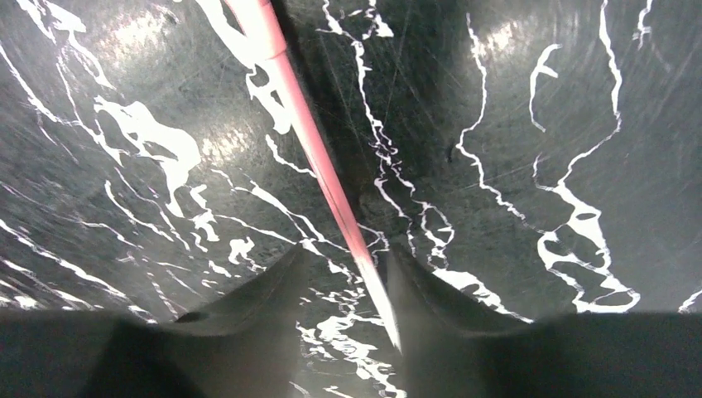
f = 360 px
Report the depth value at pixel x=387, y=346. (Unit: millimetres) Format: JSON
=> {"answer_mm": 225}
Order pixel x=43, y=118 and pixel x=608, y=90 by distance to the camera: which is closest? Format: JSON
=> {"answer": "pixel x=608, y=90"}
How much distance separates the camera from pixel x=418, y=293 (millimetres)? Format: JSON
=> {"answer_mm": 90}
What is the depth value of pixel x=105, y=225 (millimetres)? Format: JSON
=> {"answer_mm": 177}
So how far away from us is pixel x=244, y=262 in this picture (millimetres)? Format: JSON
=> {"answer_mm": 183}
